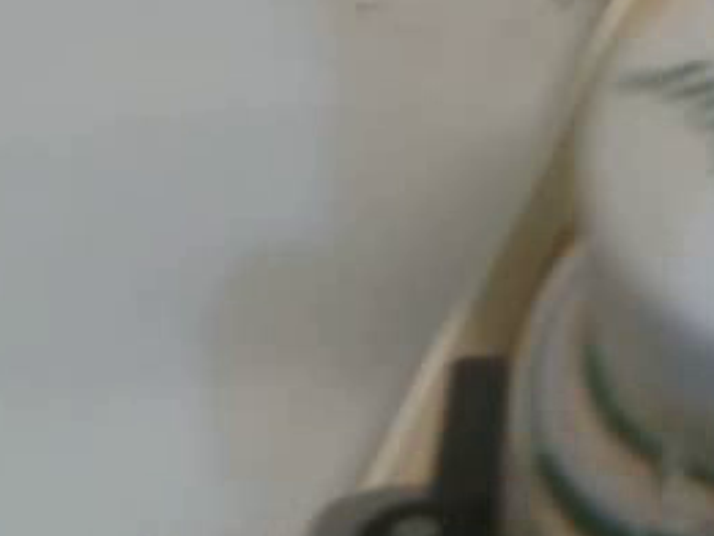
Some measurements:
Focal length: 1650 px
the spot at (222, 45) depth estimate: 358 mm
the spot at (250, 373) distance from viewpoint: 325 mm
camera depth of the spot at (67, 337): 335 mm
measured depth of the spot at (119, 406): 327 mm
the spot at (540, 151) depth value: 322 mm
